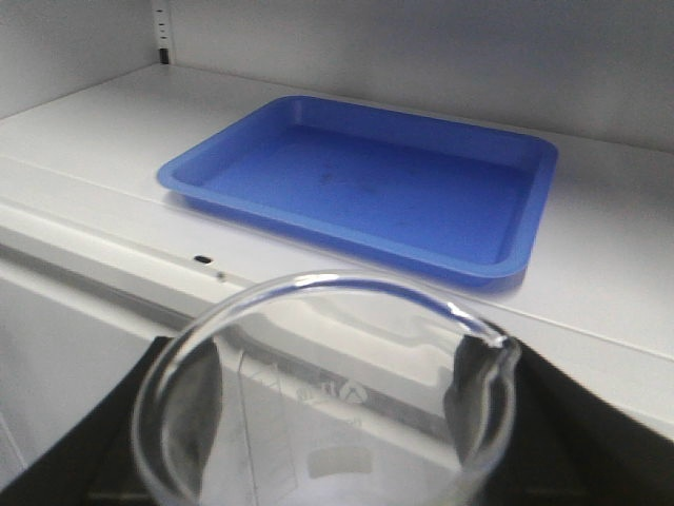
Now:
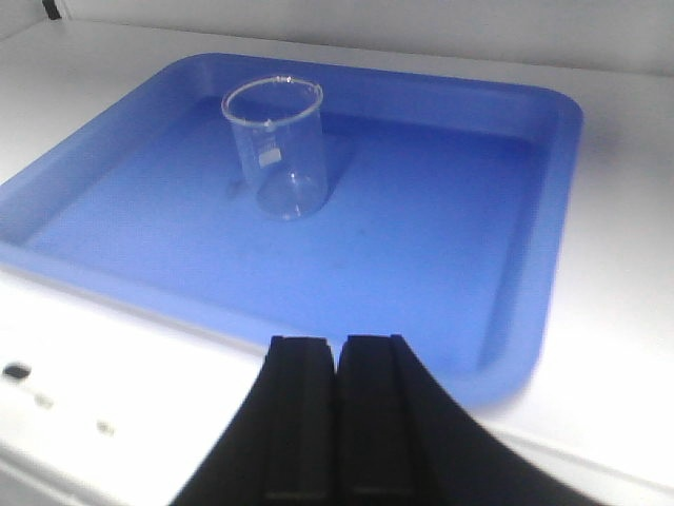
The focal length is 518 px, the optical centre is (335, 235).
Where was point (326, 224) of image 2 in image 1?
[391, 201]
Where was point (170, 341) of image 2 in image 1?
[300, 250]
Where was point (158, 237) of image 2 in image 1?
[280, 199]
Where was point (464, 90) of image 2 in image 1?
[481, 133]
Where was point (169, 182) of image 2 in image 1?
[279, 171]
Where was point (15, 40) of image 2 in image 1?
[134, 74]
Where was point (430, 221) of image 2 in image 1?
[458, 206]
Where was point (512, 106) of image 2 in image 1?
[512, 146]
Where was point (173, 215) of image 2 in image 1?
[287, 189]
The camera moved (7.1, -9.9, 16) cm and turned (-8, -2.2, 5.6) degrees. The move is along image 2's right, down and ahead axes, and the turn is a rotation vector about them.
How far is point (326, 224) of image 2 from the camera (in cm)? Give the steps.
In image 1: (391, 201)
Lens distortion: small
Without the rotation = (391, 201) rotated by (8, 2.2, -5.6) degrees = (405, 120)
Disparity in y = 120 - 224 = -104 px
Pixels from centre = 120 - 235 = -115 px
Depth = (focal length * move down - pixels from centre * move ahead) / disparity = (518 * (-9.9) - (-115) * 16) / (-104) = (-5128.2 - (-1840)) / (-104) = -3288.2 / (-104) = 31.6 cm
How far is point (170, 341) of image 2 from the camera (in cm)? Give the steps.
In image 1: (300, 250)
Lens distortion: small
Without the rotation = (300, 250) rotated by (8, 2.2, -5.6) degrees = (318, 180)
Disparity in y = 180 - 341 = -161 px
Pixels from centre = 180 - 235 = -55 px
Depth = (focal length * move down - pixels from centre * move ahead) / disparity = (518 * (-9.9) - (-55) * 16) / (-161) = (-5128.2 - (-880)) / (-161) = -4248.2 / (-161) = 26.4 cm
